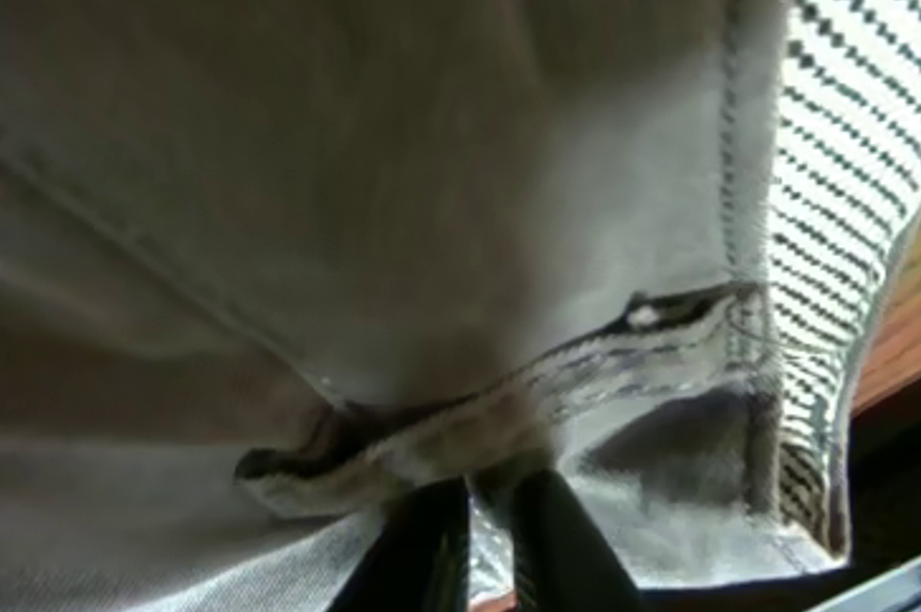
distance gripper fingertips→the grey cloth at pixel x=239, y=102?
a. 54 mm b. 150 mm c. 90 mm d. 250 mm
a.
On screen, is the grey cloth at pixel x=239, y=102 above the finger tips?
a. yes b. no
a.
